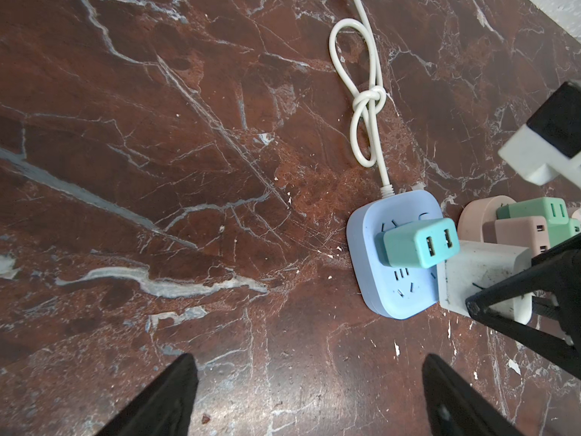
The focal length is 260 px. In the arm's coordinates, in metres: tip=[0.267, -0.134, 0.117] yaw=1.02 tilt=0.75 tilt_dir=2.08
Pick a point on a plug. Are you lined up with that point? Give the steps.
Plug: at (420, 243)
Going straight down, the gripper lands at: (249, 321)
Offset right in the picture: about 0.098 m
Offset up in the picture: about 0.051 m
Picture right, in the arm's axes = (cos(yaw), sin(yaw)) = (cos(1.02), sin(1.02)) = (0.523, 0.852)
Picture up, in the arm's axes = (-sin(yaw), cos(yaw)) = (-0.852, 0.523)
Move = offset right * picture right + offset up * picture up = 0.098 * (0.523, 0.852) + 0.051 * (-0.852, 0.523) = (0.008, 0.110) m
New position = tip + move = (0.267, -0.134) + (0.008, 0.110) = (0.275, -0.024) m
Distance to move = sqrt(0.008^2 + 0.110^2) = 0.110 m
Lined up (within 0.02 m)? 0.110 >= 0.02, so no
